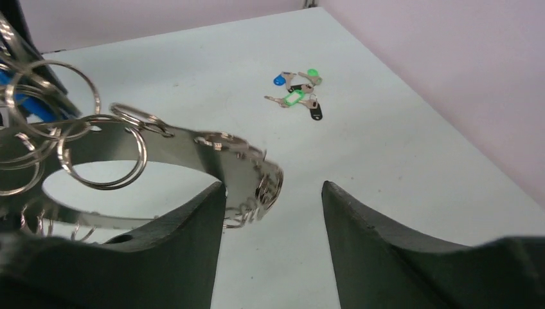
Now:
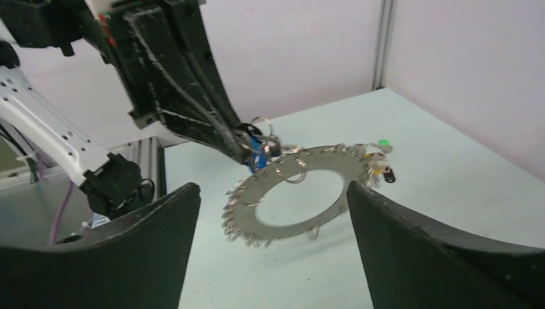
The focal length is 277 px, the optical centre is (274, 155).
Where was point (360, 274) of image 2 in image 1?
[281, 224]
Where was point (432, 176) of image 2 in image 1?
[358, 114]
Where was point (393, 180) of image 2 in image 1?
[319, 117]
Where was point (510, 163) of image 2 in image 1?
[427, 104]
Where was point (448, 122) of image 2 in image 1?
[378, 55]
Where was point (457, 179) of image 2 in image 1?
[381, 119]
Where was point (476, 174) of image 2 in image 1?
[398, 114]
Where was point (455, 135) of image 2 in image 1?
[383, 70]
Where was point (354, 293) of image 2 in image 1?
[273, 246]
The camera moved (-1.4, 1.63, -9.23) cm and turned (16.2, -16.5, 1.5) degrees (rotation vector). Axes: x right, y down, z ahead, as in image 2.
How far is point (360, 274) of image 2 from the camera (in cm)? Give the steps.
Same point in image 1: (281, 224)
Lens distortion: small
With the camera's turn undone = (281, 224) rotated by (-16.2, 16.5, -1.5) degrees = (374, 322)
Disparity in y = 322 − 274 = 48 px
Pixels from centre = 322 − 155 = 167 px
Depth = (focal length × move down − pixels from centre × move ahead) ÷ disparity = (277 × 1.63 − 167 × (-9.23)) ÷ 48 = (451.51 − (-1541.41)) ÷ 48 = 1992.92 ÷ 48 = 41.5 cm
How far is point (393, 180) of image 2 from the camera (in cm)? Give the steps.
Same point in image 1: (319, 117)
Lens distortion: small
With the camera's turn undone = (319, 117) rotated by (-16.2, 16.5, -1.5) degrees = (408, 194)
Disparity in x = 408 − 393 = 15 px
Pixels from centre = 408 − 274 = 134 px
Depth = (focal length × move right − pixels from centre × move ahead) ÷ disparity = (277 × (-1.4) − 134 × (-9.23)) ÷ 15 = (-387.8 − (-1236.82)) ÷ 15 = 849.02 ÷ 15 = 56.6 cm
